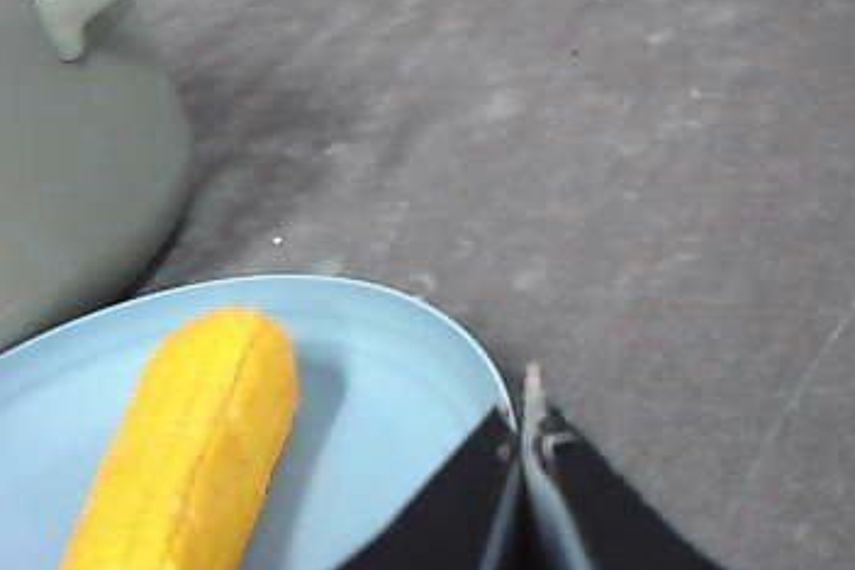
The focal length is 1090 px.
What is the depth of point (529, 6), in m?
0.580
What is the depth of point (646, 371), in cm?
32.3
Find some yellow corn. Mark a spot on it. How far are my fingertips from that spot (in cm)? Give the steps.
Where the fingertips would meet: pixel (525, 430), depth ≈ 13.4 cm
Yellow corn: pixel (179, 490), depth ≈ 26.1 cm
Ahead = object depth − fingertip depth = 26.1 − 13.4 = 12.7 cm
Right of the fingertips ≈ -8.2 cm
Down from the fingertips ≈ 3.9 cm
Straight-line distance = √(ahead² + right² + down²) = √(12.7² + (-8.2)² + 3.9²) = 15.6 cm
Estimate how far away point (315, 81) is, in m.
0.551
